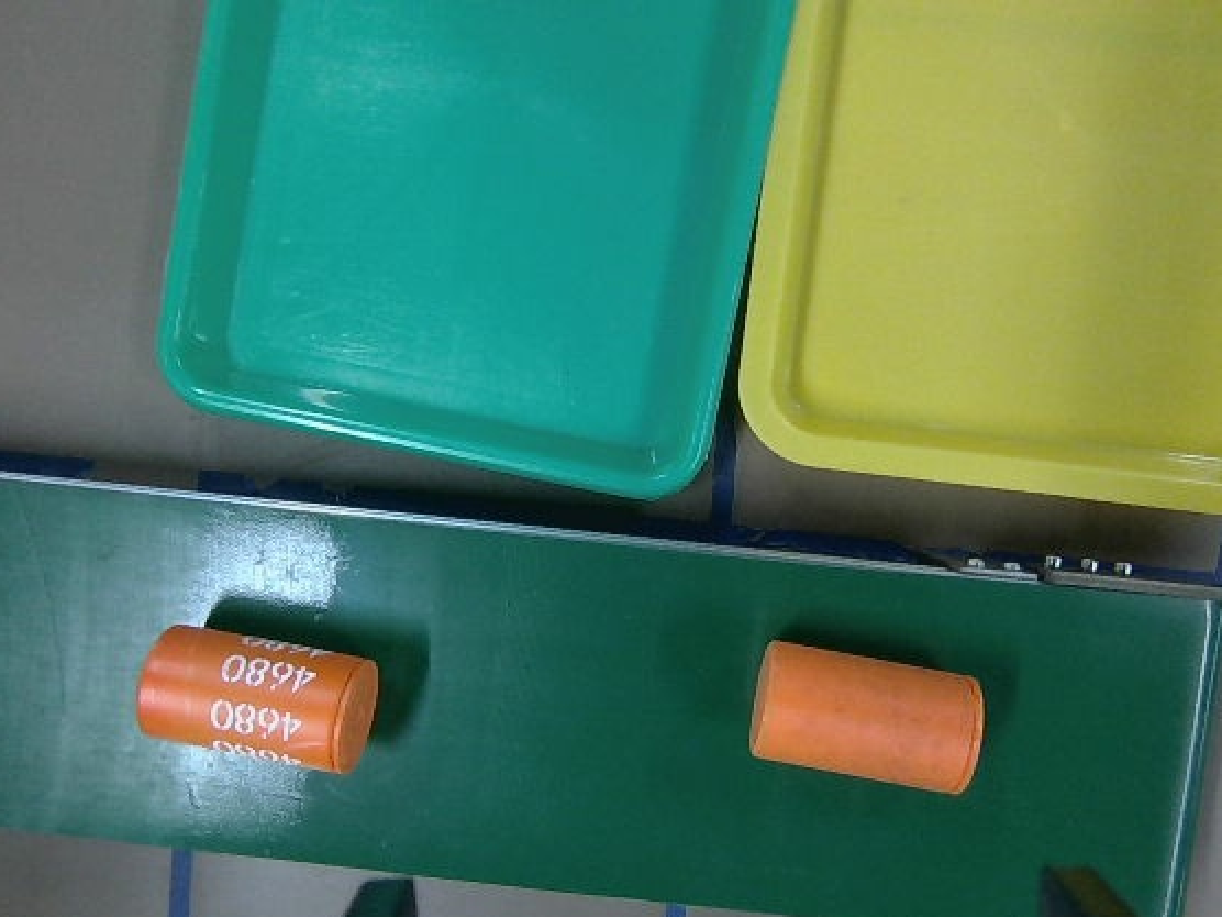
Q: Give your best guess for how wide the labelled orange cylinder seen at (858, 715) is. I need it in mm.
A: around 46 millimetres
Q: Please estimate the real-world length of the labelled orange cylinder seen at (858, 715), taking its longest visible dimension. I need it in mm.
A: around 88 millimetres
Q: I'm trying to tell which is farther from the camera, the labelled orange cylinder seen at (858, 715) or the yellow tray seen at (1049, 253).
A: the yellow tray
